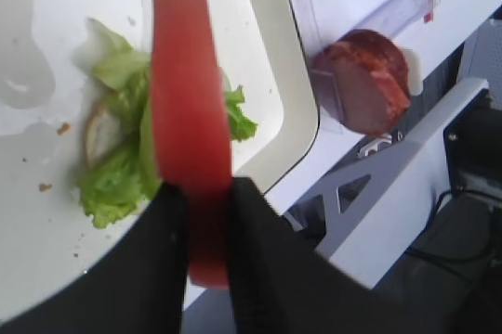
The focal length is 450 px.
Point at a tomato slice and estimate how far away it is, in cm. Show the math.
Pixel: (191, 128)
Edge pixels: (153, 137), (228, 129)
Apparent span = √((228 - 153)² + (137 - 129)²) = 75 px
True span ≈ 1.7 cm
Distance from the camera = focal length · true span / apparent span = 450 · 1.7 / 75 = 10.2 cm
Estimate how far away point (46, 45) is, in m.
0.213
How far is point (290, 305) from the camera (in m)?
0.062
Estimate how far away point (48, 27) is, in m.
0.212
